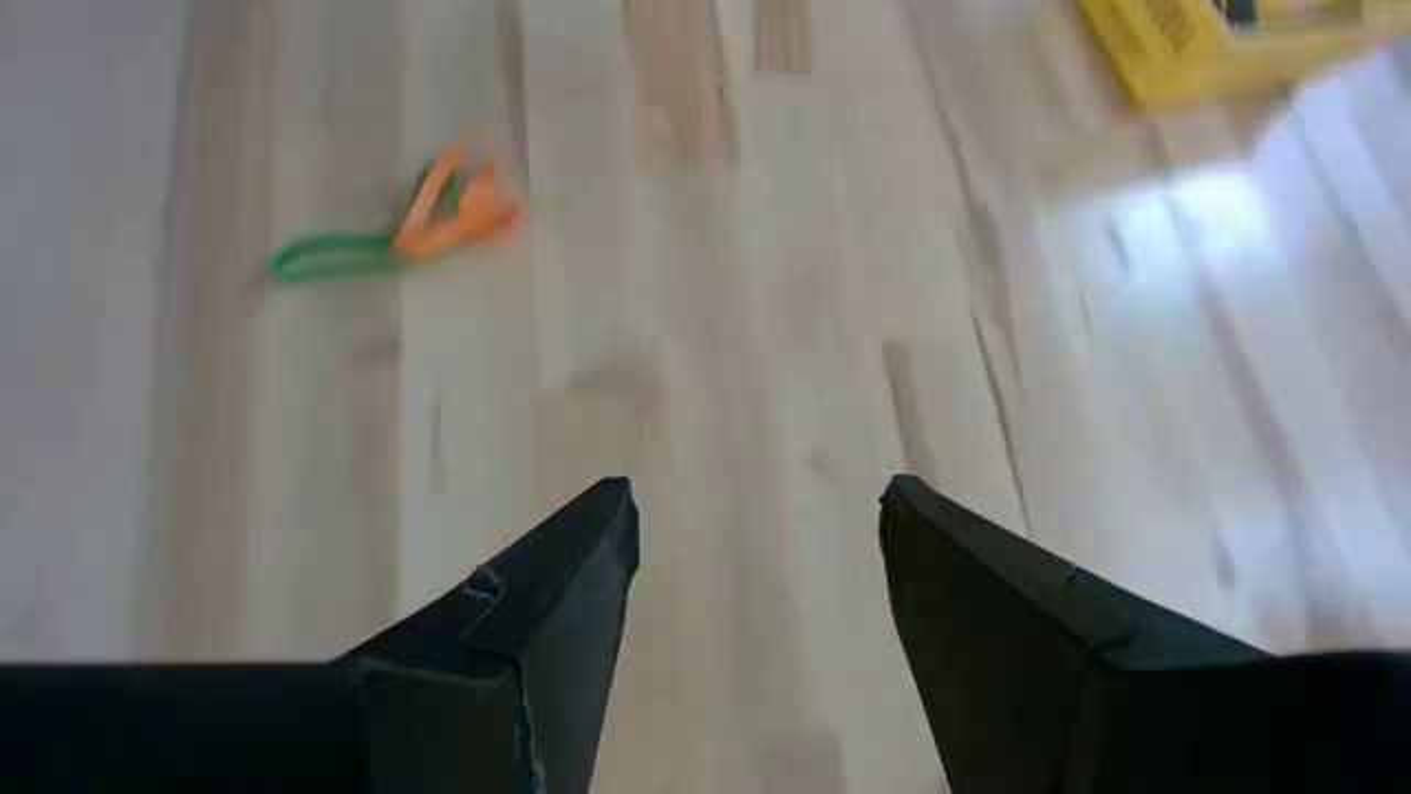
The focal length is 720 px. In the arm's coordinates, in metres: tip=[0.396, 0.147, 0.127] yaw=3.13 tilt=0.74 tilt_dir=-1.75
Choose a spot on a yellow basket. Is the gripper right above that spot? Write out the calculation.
Yellow basket: pixel (1187, 56)
Going straight down, the gripper lands at: (674, 598)
Offset right in the image ~ 0.223 m
Offset up in the image ~ 0.234 m
Image right, in the arm's axes = (cos(yaw), sin(yaw)) = (cos(3.13), sin(3.13)) = (-1.000, 0.012)
Image up, in the arm's axes = (-sin(yaw), cos(yaw)) = (-0.012, -1.000)
Move = offset right * image right + offset up * image up = 0.223 * (-1.000, 0.012) + 0.234 * (-0.012, -1.000) = (-0.226, -0.231) m
Target = tip + move = (0.396, 0.147) + (-0.226, -0.231) = (0.170, -0.084) m
Distance to move = sqrt((-0.226)**2 + (-0.231)**2) = 0.323 m
Lined up (within 0.02 m)? 0.323 >= 0.02, so no
